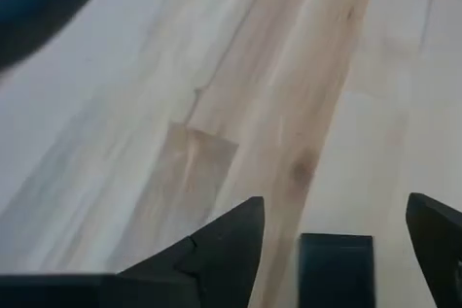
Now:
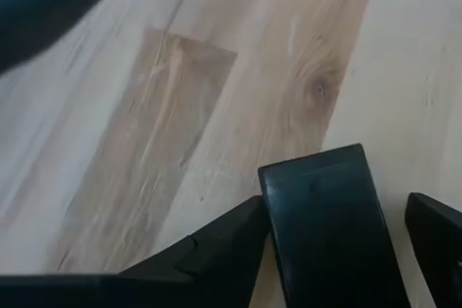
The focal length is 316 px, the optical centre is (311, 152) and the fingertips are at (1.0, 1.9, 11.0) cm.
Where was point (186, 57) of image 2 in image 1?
[200, 146]
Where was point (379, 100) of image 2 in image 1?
[341, 183]
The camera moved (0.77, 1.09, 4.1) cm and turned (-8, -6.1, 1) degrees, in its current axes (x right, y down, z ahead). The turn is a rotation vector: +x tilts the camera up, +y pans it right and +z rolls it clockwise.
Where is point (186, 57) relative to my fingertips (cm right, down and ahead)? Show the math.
Same point in image 1: (200, 146)
Lens distortion: small
Without the rotation = (200, 146) rotated by (8, 6.1, -1) degrees = (235, 104)
Disparity in x = 235 - 186 = 49 px
Pixels from centre = 235 - 311 = -76 px
Depth = (focal length * move right - pixels from centre * move ahead) / disparity = (316 * 0.77 - (-76) * 4.1) / 49 = (243.32 - (-311.6)) / 49 = 554.92 / 49 = 11.3 cm
Right of the camera = (x - centre x) * depth / focal length = (186 - 311) * 11.3 / 316 = -4.5 cm
Down from the camera = (y - centre y) * depth / focal length = (57 - 152) * 11.3 / 316 = -3.4 cm
From the fingertips = (right, down, depth) - fingertips = (-4.5, -3.4, 11.3) - (1.0, 1.9, 11.0) = (-5.5, -5.3, 0.3) cm
Would closing now pinch that exact spot? no
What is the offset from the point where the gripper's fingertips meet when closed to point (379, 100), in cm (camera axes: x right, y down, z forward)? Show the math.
Same point in image 1: (341, 183)
Lens distortion: small
Without the rotation = (341, 183) rotated by (8, 6.1, -1) degrees = (375, 138)
Disparity in y = 138 - 100 = 38 px
Pixels from centre = 138 - 152 = -14 px
Depth = (focal length * move down - pixels from centre * move ahead) / disparity = (316 * 1.09 - (-14) * 4.1) / 38 = (344.44 - (-57.4)) / 38 = 401.84 / 38 = 10.6 cm
Right of the camera = (x - centre x) * depth / focal length = (379 - 311) * 10.6 / 316 = 2.3 cm
Down from the camera = (y - centre y) * depth / focal length = (100 - 152) * 10.6 / 316 = -1.7 cm
From the fingertips = (right, down, depth) - fingertips = (2.3, -1.7, 10.6) - (1.0, 1.9, 11.0) = (1.3, -3.6, -0.4) cm
Would closing now pinch that exact spot? no
